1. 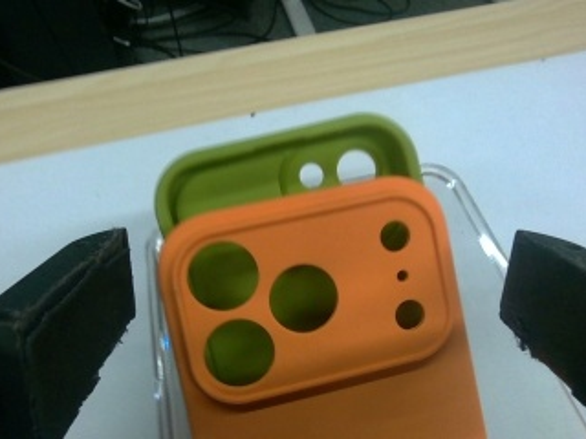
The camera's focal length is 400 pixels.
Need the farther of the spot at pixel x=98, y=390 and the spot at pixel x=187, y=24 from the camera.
spot at pixel x=187, y=24
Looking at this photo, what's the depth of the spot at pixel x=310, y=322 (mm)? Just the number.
100
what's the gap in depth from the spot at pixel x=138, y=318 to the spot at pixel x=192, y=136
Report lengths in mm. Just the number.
59
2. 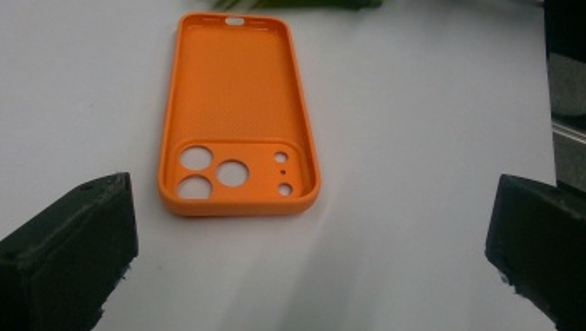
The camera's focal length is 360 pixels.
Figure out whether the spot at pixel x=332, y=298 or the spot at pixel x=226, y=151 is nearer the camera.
spot at pixel x=332, y=298
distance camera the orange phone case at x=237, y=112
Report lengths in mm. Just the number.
205
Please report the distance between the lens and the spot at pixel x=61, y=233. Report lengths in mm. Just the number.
61
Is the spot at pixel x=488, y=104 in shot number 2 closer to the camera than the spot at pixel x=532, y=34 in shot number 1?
Yes
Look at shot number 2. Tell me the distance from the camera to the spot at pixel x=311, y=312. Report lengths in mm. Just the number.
149
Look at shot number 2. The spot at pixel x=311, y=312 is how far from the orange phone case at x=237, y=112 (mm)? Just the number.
112
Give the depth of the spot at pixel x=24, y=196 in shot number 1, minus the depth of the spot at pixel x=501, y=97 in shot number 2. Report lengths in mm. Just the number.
-37
